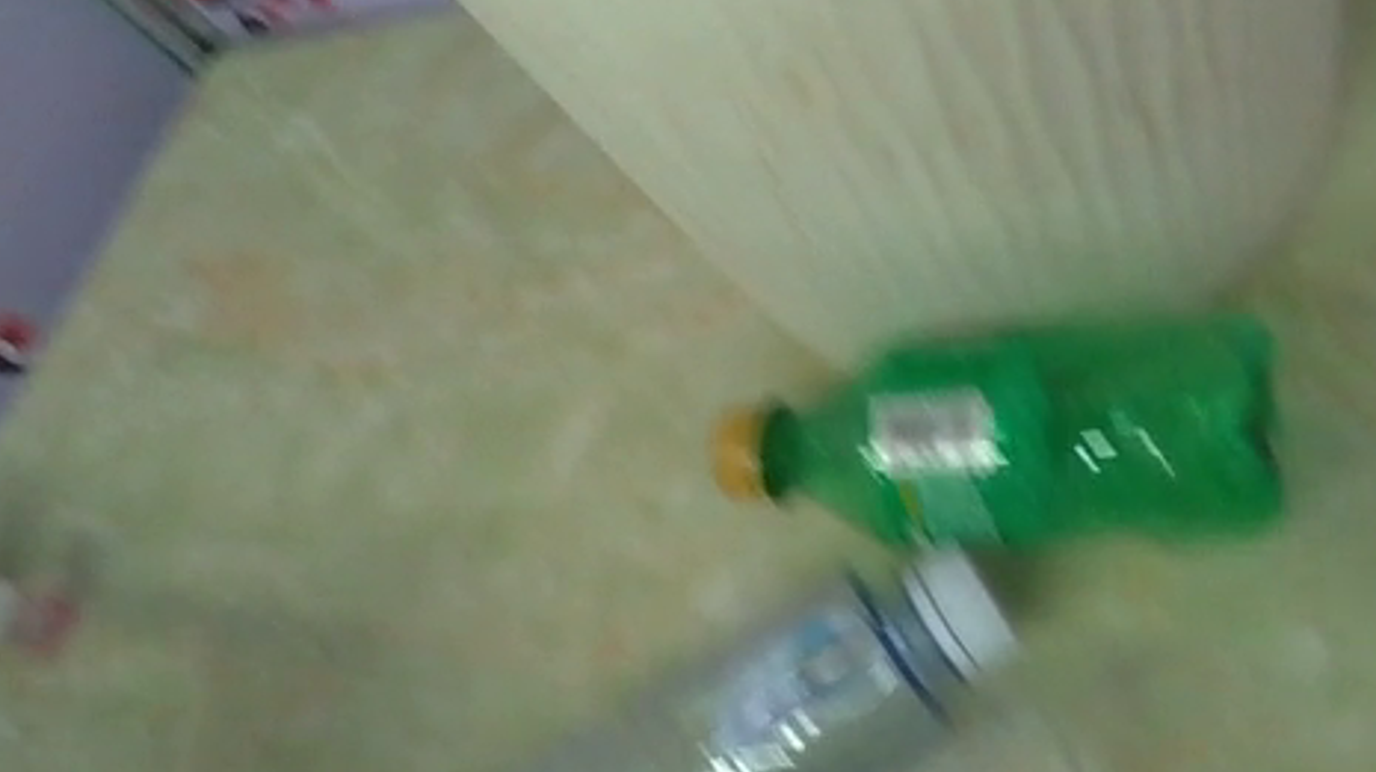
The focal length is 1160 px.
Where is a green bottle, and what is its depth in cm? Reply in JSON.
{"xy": [1072, 430], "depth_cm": 29.1}
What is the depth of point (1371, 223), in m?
0.344
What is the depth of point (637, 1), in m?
0.225
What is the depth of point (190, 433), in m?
0.538
